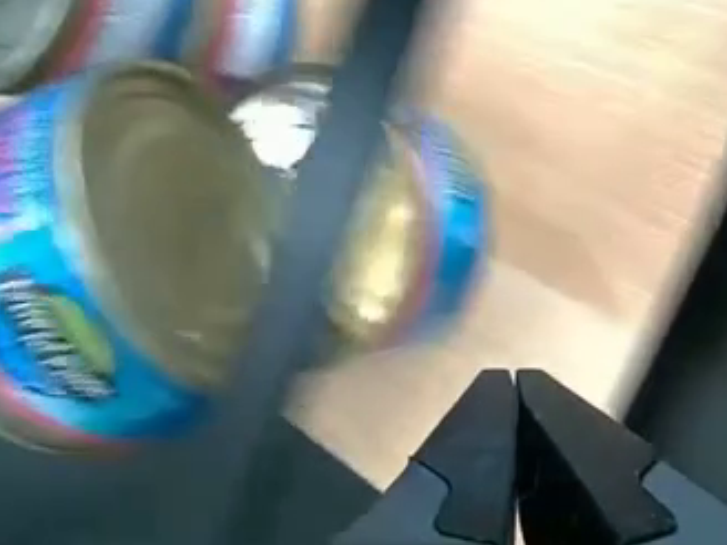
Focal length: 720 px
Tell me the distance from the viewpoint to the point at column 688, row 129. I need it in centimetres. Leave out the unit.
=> 17.6
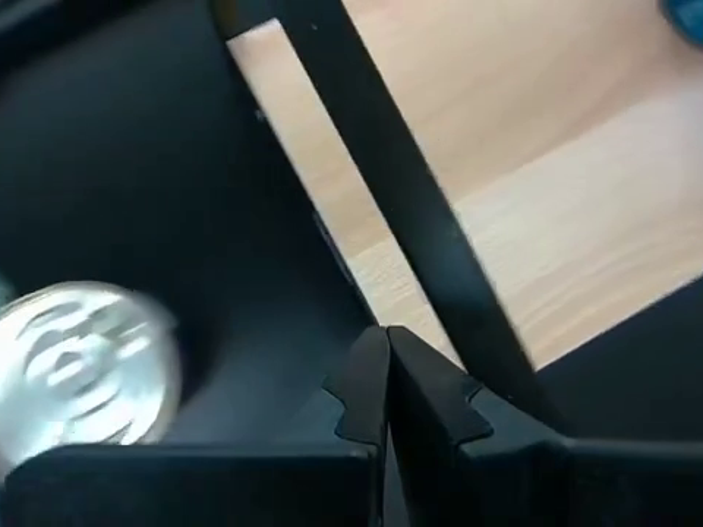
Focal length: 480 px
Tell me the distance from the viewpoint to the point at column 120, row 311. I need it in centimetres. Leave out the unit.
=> 20.5
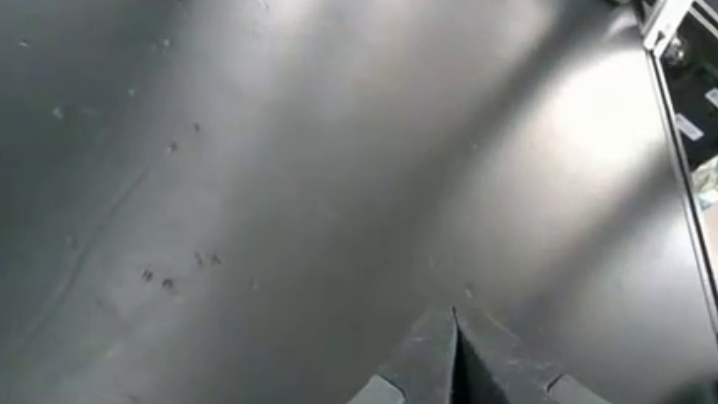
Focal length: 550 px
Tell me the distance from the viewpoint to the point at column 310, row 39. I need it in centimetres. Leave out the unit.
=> 20.6
